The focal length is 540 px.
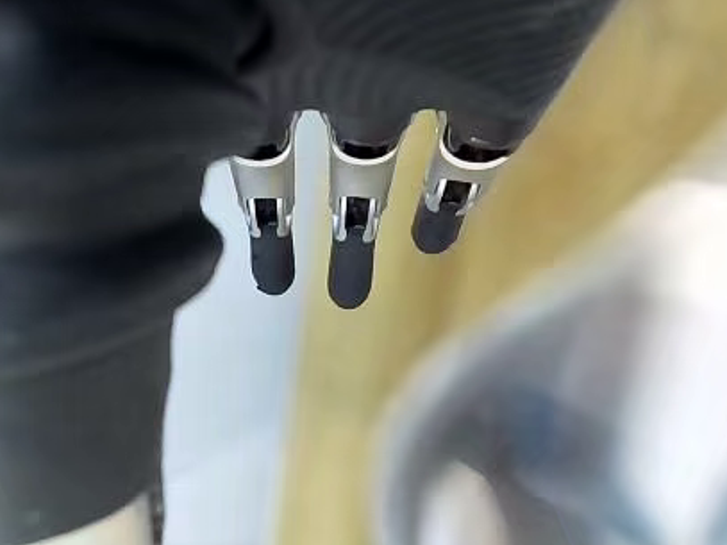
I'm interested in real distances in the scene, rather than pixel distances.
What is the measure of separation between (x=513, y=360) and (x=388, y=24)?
92mm

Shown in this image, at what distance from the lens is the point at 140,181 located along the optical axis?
46 millimetres

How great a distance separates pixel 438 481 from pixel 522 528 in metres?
0.020

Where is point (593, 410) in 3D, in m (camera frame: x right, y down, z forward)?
(0.050, 0.030, 0.120)

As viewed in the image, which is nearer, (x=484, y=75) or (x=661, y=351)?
(x=484, y=75)

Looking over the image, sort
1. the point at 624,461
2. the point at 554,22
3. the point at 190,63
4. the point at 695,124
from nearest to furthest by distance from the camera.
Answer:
the point at 190,63 < the point at 554,22 < the point at 624,461 < the point at 695,124

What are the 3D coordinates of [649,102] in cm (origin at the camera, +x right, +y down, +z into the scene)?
(8.1, -4.8, 16.9)

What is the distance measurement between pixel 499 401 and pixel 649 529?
3.8 cm

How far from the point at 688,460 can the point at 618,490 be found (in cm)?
1.4

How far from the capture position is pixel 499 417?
0.419 feet

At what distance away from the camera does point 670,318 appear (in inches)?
5.01

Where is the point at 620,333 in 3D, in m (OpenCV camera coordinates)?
(0.057, 0.014, 0.126)

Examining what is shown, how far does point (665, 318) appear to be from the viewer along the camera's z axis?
0.125 meters

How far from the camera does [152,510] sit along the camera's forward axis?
0.065m

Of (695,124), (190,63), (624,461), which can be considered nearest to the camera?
(190,63)

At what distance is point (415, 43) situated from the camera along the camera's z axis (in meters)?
0.066

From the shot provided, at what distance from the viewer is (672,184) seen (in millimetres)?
156

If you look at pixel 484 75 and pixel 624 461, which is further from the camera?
pixel 624 461

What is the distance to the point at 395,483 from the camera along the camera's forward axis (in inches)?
5.12

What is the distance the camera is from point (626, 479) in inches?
4.48

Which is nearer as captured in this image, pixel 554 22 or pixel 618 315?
pixel 554 22

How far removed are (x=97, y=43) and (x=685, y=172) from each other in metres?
0.155

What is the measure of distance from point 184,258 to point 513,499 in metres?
0.101
